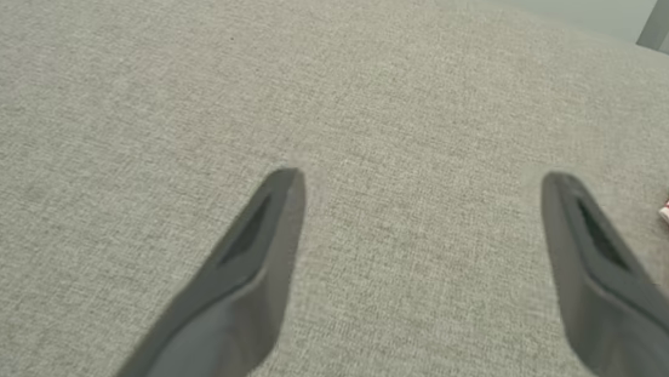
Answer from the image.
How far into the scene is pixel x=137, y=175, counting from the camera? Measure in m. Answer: 0.246 m
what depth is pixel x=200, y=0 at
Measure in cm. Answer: 35.8 cm
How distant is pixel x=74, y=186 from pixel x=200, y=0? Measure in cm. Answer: 16.5 cm
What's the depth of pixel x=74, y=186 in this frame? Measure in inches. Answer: 9.4 in
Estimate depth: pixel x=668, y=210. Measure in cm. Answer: 25.8 cm
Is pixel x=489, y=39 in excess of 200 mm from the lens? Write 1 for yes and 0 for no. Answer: 1
